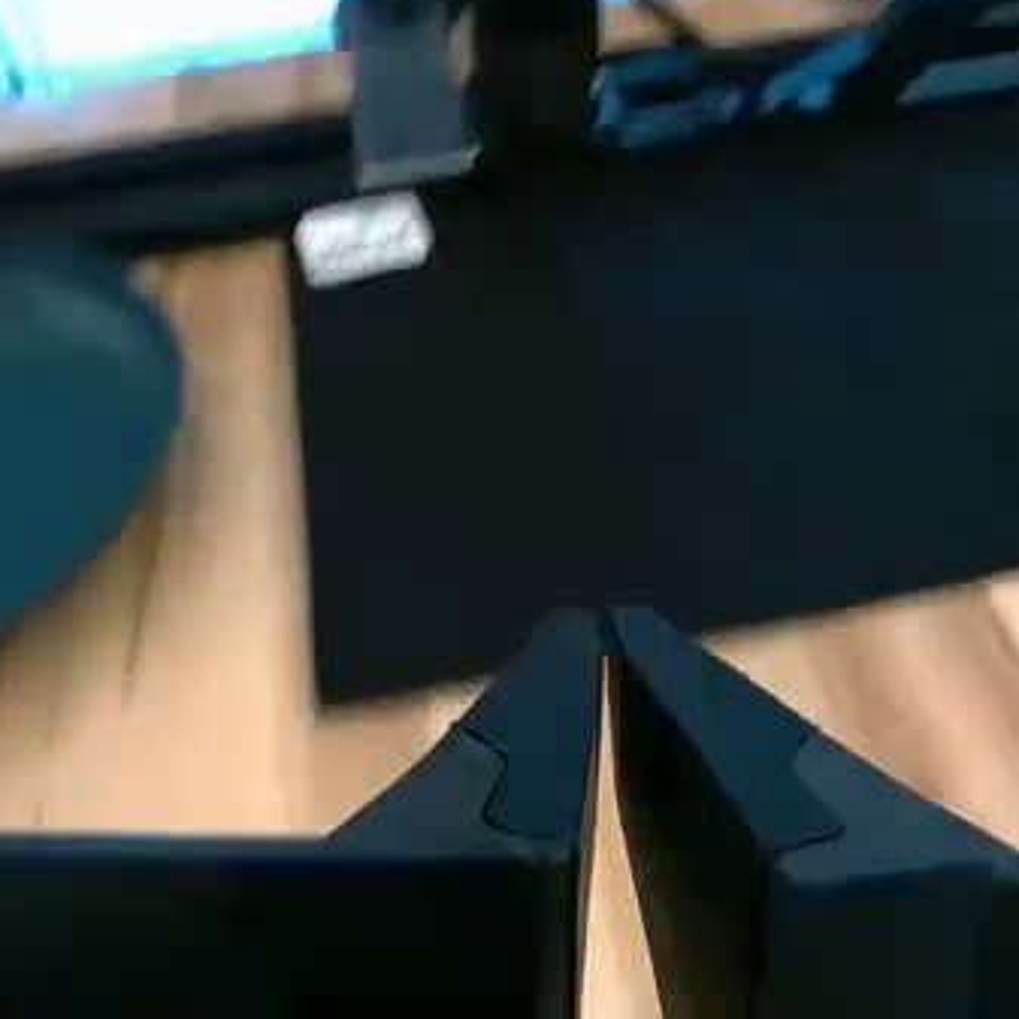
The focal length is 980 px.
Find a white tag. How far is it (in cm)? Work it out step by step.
Location: (364, 237)
Endpoints: (297, 253), (426, 223)
Size in the image = sqrt((426 - 297)^2 + (253 - 223)^2) = 132 px
Real size: about 6.1 cm
Depth = focal length * real size / size in the image = 980 * 6.1 / 132 = 45.3 cm
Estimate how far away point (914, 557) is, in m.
0.307
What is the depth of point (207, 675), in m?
0.284
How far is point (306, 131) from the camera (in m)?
0.499
